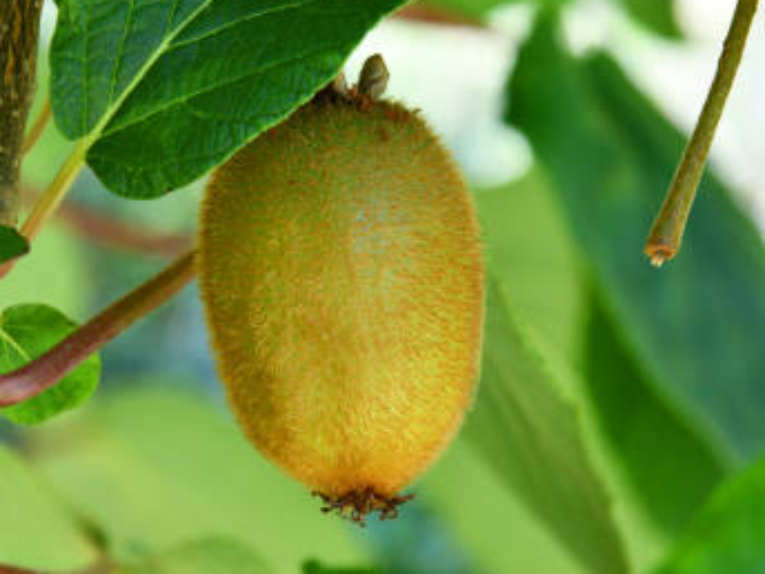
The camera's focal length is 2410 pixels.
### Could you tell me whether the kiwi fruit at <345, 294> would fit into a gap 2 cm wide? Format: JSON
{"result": false}

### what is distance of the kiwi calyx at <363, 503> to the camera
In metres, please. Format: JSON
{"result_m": 0.353}

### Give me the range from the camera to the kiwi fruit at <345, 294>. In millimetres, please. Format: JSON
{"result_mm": 340}

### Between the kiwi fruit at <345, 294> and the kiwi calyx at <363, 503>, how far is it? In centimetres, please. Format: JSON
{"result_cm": 3.4}

